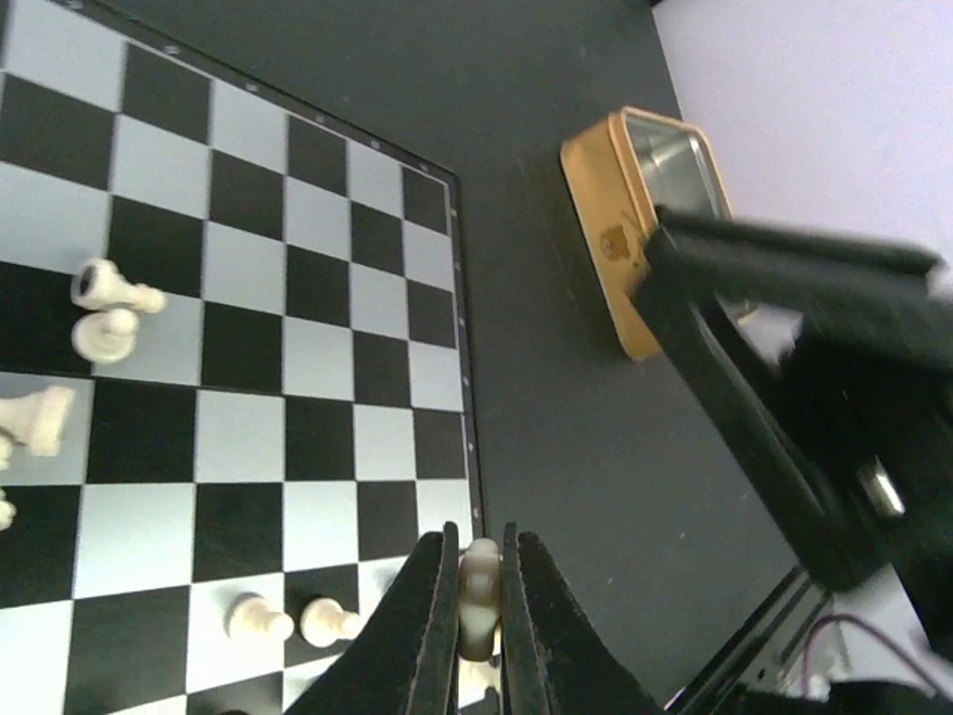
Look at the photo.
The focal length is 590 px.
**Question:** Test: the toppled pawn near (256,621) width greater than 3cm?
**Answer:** no

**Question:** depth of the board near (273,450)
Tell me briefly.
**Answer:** It's about 21.3cm away.

